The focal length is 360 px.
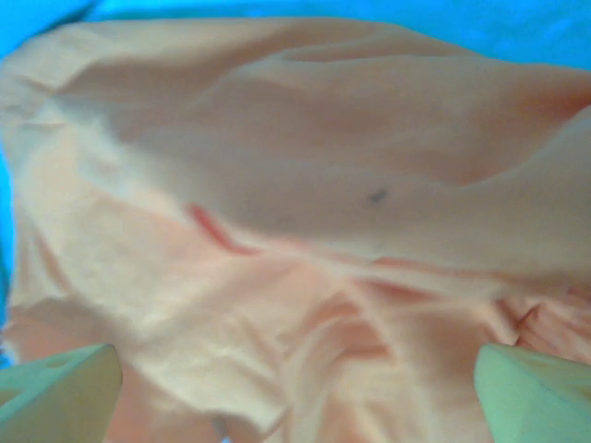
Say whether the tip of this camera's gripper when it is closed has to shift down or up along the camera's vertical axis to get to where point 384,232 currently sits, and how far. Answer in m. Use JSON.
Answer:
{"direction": "up", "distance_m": 0.033}

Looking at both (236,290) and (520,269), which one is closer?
(520,269)

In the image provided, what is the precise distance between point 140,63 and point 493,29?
20.3 centimetres

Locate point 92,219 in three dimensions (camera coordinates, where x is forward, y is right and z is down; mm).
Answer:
(291, -164, -5)

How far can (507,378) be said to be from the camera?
0.08 meters

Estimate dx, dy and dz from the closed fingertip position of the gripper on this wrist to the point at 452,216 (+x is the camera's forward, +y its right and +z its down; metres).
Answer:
(0.015, 0.046, -0.038)

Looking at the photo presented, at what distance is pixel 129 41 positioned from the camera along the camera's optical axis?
0.780 ft

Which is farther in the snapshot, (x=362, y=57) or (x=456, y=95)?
(x=362, y=57)

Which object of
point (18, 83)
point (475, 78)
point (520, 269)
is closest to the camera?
point (520, 269)

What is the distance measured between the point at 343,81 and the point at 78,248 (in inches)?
10.77

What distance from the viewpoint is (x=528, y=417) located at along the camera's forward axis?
75 millimetres

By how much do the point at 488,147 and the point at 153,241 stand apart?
20.7 cm

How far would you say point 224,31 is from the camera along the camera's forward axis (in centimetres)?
19.0

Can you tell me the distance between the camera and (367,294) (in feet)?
0.44

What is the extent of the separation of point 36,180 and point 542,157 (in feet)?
1.29

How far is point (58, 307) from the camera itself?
1.134ft

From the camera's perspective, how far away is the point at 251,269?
19.5 cm

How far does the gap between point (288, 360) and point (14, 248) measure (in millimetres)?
381

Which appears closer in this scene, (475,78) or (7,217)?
(475,78)

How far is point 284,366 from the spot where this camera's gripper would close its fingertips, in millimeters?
99

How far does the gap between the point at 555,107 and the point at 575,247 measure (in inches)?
1.86

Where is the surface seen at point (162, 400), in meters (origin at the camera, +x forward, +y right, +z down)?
(0.252, -0.093, 0.122)

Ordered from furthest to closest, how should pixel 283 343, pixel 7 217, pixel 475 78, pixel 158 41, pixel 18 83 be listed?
pixel 7 217 > pixel 18 83 > pixel 158 41 > pixel 283 343 > pixel 475 78

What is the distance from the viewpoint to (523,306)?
0.360 ft

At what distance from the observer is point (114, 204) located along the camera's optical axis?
26.9 cm

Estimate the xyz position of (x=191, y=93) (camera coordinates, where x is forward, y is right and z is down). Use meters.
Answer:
(0.197, -0.057, -0.072)

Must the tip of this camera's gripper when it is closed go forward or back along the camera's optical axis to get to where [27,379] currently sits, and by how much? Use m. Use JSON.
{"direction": "back", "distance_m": 0.022}
